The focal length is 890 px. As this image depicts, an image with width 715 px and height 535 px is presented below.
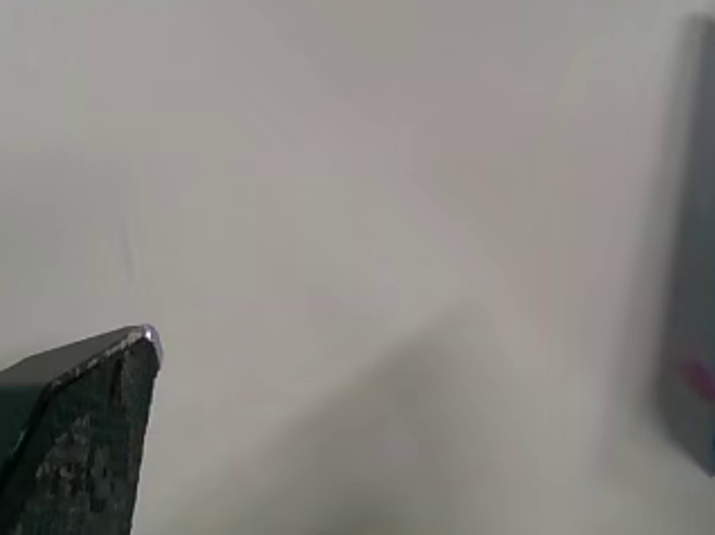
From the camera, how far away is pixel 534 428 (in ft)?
0.50

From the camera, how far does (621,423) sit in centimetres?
15.7

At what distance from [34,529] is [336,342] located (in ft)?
0.29

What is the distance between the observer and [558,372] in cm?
16.1

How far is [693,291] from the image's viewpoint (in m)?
0.18

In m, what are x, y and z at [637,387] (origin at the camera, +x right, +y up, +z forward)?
(0.052, -0.022, 0.163)

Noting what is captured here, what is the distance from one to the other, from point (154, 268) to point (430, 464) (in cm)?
5.8

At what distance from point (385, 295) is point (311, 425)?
3.2cm

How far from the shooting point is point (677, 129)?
22.3 centimetres

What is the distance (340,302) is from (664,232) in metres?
0.08

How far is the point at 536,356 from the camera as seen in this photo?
0.530 ft

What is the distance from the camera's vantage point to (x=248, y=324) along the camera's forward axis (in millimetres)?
150

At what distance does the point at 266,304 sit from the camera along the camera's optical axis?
15.4 cm

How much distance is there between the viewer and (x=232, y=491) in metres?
0.13

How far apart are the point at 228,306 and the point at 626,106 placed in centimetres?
12.6

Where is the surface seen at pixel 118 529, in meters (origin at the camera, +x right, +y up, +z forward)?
(-0.023, -0.026, 0.087)

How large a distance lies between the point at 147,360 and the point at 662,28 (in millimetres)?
207

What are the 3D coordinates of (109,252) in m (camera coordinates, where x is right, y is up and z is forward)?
(-0.043, 0.003, 0.154)
